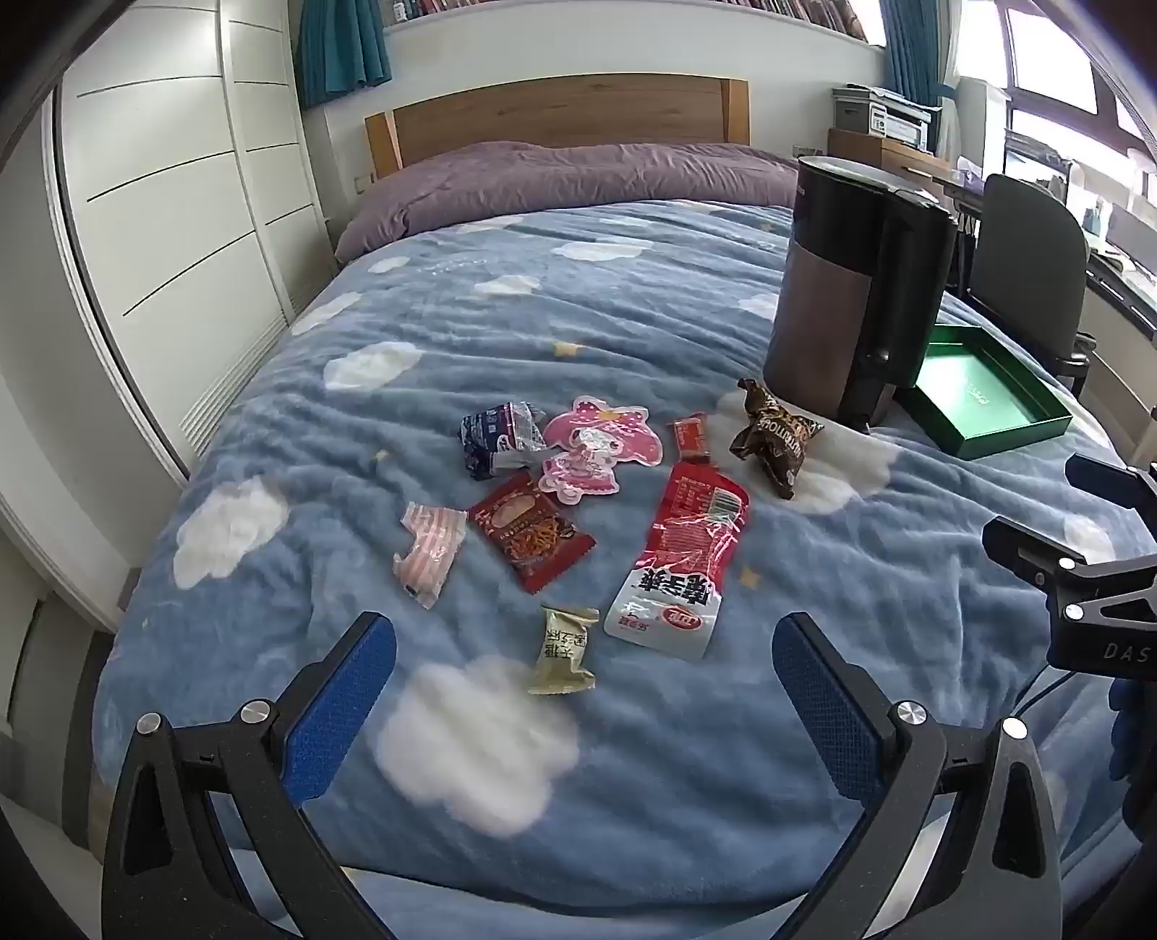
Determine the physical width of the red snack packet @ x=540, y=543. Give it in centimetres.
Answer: 4.9 centimetres
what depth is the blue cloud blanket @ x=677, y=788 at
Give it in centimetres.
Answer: 19.1 centimetres
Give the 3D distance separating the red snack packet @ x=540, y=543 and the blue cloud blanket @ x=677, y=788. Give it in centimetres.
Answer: 18.0 centimetres
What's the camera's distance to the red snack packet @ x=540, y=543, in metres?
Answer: 0.300 metres
